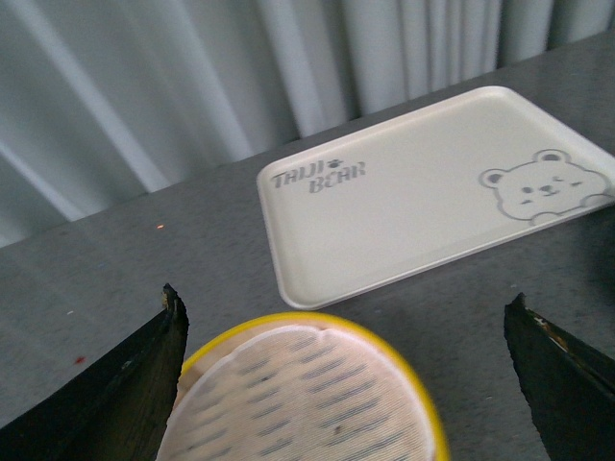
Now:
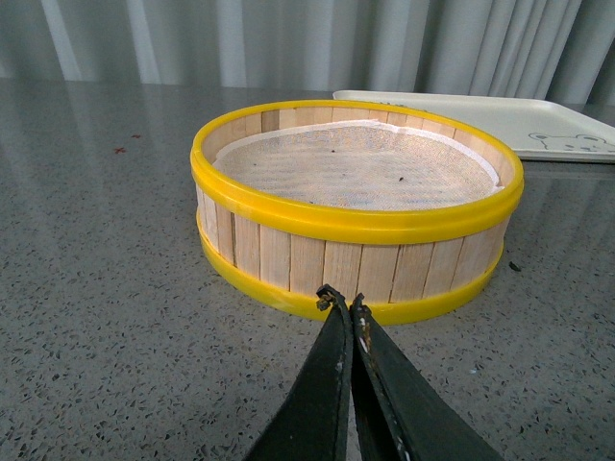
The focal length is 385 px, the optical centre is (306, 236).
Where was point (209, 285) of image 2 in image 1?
out of view
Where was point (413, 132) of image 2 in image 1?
[338, 333]
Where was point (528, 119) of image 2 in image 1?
[479, 127]
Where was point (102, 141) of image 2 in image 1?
[42, 383]
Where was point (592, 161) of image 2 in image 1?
[553, 222]
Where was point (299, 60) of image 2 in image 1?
[211, 130]
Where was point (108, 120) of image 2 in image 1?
[41, 325]
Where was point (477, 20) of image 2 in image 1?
[389, 26]
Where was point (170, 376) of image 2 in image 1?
out of view
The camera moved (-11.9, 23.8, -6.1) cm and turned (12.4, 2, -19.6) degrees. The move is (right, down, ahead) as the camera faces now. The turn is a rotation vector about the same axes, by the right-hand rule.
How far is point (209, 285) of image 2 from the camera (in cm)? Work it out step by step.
In image 1: out of view, so can't triangulate
Depth by eye: about 22.7 cm
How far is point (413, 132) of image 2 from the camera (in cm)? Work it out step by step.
In image 1: (338, 333)
Lens distortion: small
Corrected for the turn = (338, 333) rotated by (-12.4, -2, 19.6) degrees = (275, 430)
Disparity in y = 430 - 132 = 298 px
Pixels from centre = 430 - 236 = 194 px
Depth = (focal length * move down - pixels from centre * move ahead) / disparity = (385 * 23.8 - 194 * (-6.1)) / 298 = (9163 - (-1183.4)) / 298 = 10346.4 / 298 = 34.7 cm
